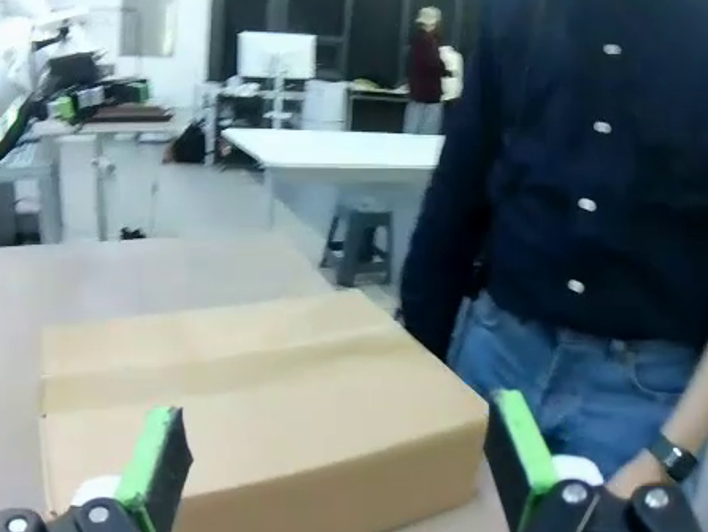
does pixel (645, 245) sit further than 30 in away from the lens No
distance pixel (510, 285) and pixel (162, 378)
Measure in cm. ~39.7 cm
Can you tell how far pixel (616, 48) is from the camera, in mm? ~486 mm
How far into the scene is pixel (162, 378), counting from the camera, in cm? ~44.8 cm
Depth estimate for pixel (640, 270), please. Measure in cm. ~52.9 cm
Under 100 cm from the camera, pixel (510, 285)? Yes
